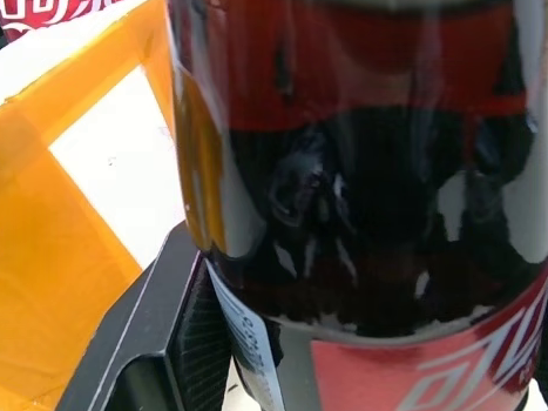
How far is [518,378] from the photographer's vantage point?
0.06 meters

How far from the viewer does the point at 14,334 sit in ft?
0.37

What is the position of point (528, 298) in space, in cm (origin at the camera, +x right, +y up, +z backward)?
(3.2, -1.2, -5.6)

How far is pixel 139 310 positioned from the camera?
63mm

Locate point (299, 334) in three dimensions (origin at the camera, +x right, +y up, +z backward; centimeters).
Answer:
(0.3, -1.5, -5.6)

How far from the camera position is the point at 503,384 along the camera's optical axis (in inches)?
2.40

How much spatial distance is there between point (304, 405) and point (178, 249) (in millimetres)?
29

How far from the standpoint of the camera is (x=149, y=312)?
0.204 feet

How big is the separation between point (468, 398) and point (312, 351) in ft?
0.07

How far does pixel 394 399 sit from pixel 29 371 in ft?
0.33

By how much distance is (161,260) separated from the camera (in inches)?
2.76

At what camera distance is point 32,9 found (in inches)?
5.47

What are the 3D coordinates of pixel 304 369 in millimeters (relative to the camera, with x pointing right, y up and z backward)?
(4, -20, -59)

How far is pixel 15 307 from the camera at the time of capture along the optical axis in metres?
0.11

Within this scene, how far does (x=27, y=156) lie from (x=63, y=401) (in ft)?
0.22

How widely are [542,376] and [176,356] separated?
0.186 feet

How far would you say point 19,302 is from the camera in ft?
0.37
